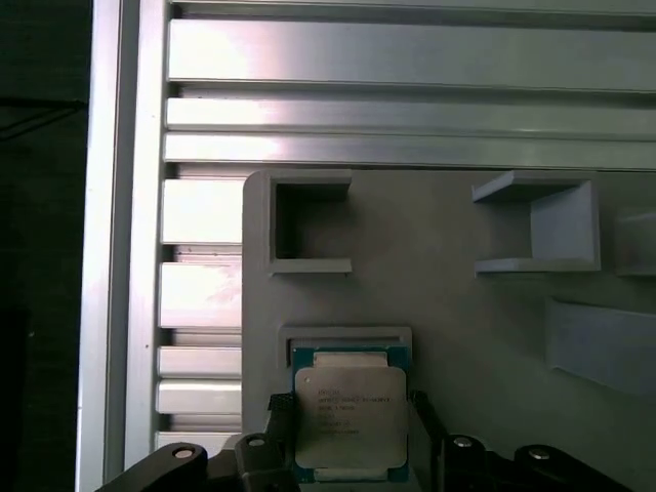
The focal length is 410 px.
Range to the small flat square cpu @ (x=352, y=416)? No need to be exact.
0.15 meters
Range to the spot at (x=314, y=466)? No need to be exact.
0.15 meters
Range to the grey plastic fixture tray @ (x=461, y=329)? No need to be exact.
0.19 meters
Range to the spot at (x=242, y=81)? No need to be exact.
0.20 meters
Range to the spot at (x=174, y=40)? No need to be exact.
0.20 meters
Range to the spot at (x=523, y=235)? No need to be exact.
0.19 meters
